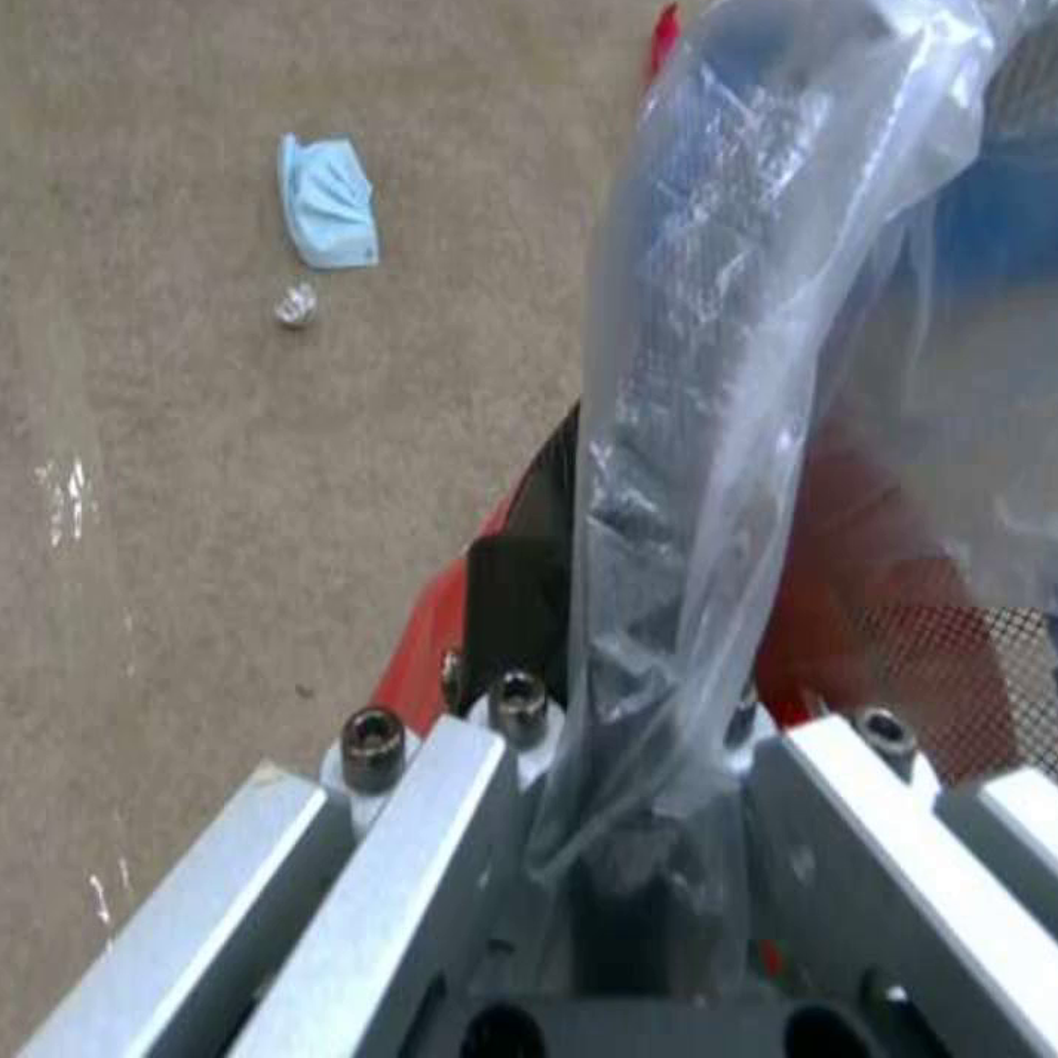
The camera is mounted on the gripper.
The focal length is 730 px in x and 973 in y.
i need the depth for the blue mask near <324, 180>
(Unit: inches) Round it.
I'd estimate 25 in.
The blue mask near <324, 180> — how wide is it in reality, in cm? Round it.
8 cm or so.
